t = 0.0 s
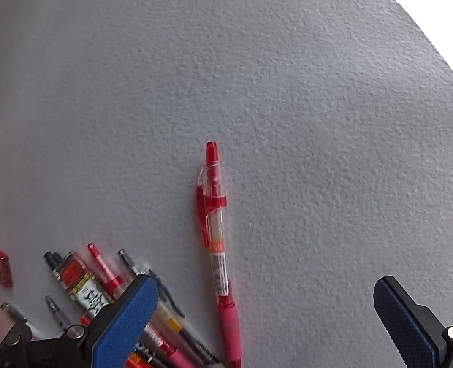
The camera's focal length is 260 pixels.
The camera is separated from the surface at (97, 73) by 159 mm.
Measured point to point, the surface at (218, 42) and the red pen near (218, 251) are 121 mm apart.
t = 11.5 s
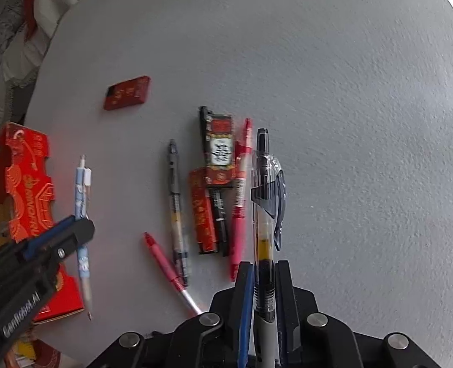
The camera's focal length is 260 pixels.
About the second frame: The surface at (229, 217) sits 233 mm from the camera.
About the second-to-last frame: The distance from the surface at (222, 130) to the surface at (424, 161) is 117 mm.
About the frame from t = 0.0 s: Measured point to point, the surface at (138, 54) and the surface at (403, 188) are 182 mm apart.
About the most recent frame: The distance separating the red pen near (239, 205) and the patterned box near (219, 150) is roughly 51 mm.
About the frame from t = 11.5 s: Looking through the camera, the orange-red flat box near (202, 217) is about 238 mm away.
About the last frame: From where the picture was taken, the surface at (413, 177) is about 180 mm away.
